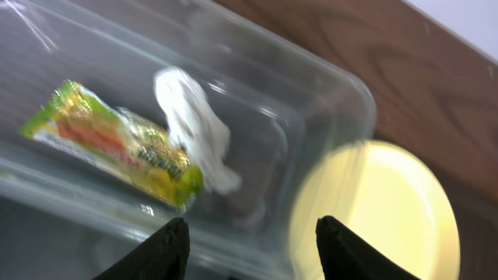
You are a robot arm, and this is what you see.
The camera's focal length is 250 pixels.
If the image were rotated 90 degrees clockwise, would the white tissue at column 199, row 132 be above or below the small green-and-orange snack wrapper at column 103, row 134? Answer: below
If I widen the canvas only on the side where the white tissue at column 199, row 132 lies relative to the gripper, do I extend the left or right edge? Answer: left
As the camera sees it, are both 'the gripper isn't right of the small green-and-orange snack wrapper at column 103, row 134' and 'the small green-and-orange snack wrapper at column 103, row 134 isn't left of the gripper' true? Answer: no
